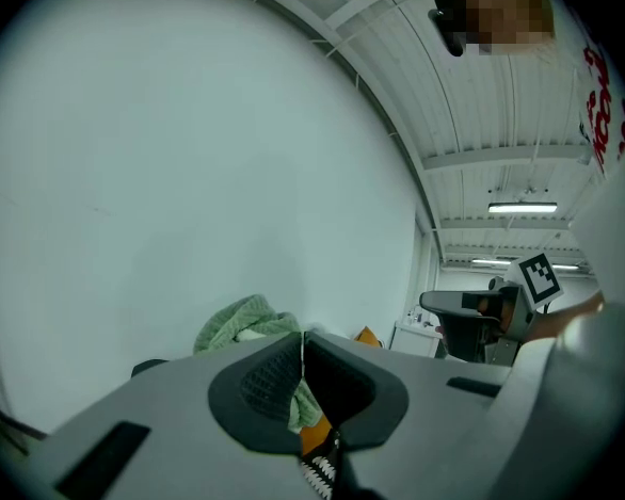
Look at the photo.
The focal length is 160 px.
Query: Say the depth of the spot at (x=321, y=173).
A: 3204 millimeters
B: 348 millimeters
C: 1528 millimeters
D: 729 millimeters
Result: D
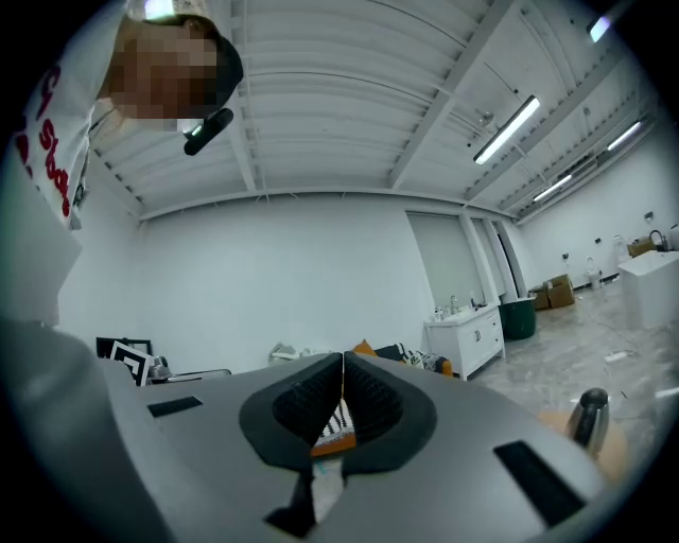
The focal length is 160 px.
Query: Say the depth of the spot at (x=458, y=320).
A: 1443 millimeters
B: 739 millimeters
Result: A
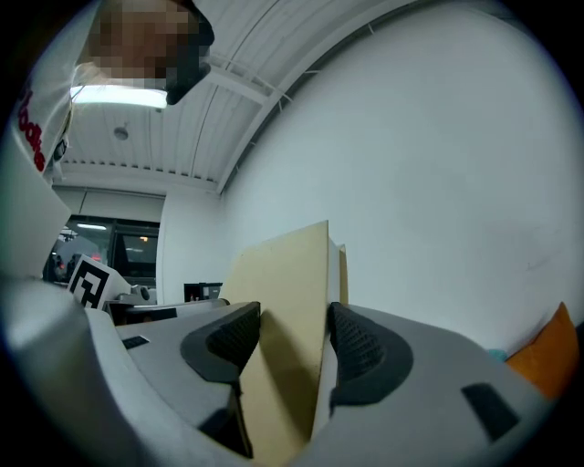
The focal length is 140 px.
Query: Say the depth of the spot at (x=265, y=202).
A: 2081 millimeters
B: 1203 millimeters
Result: B
